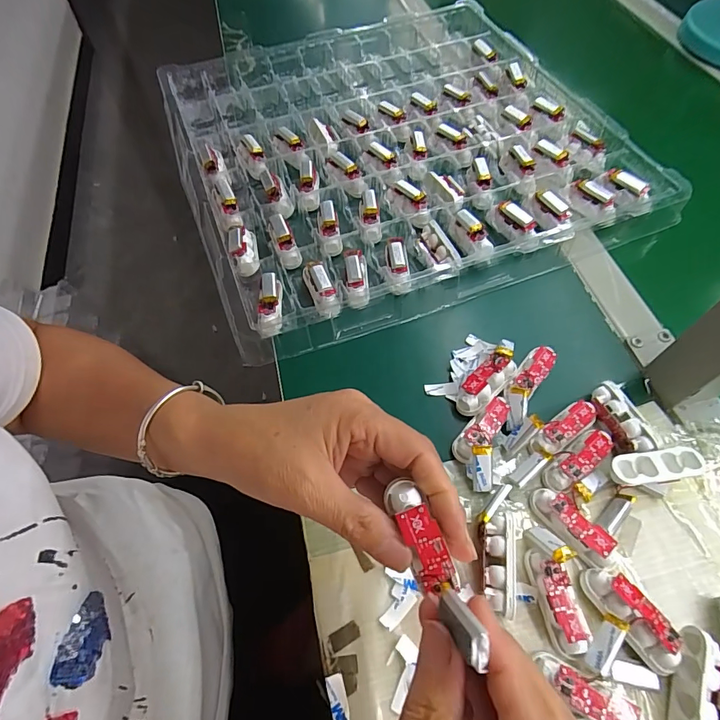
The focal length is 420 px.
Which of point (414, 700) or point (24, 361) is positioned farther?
point (24, 361)

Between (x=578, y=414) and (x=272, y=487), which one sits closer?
(x=272, y=487)

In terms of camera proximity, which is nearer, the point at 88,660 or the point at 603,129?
the point at 88,660

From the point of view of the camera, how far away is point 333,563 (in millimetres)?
288

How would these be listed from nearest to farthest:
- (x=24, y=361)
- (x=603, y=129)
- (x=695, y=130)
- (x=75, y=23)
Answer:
(x=24, y=361), (x=603, y=129), (x=695, y=130), (x=75, y=23)

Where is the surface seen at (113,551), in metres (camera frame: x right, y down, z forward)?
(-0.195, 0.152, 0.326)

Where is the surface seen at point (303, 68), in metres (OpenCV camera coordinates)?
(-0.079, -0.396, 0.584)

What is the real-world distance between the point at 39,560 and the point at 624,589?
0.340 meters

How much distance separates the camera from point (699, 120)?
0.747 m

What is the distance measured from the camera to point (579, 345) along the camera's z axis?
1.266 ft

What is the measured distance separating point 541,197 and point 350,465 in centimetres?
35.0

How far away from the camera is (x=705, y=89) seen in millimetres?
705

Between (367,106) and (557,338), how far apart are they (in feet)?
1.218

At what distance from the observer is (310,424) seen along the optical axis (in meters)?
0.210

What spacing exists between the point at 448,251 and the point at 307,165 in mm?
184

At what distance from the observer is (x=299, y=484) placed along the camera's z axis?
0.639 ft

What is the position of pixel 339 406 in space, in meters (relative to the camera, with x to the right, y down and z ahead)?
(-0.011, 0.024, 0.213)

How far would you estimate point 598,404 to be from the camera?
33.5 cm

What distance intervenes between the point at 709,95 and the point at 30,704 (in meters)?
1.061

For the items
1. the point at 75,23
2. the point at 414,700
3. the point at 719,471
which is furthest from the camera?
the point at 75,23

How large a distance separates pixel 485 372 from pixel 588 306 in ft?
0.470

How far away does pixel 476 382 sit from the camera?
13.23 inches

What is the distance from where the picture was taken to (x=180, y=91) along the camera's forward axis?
1.907 feet
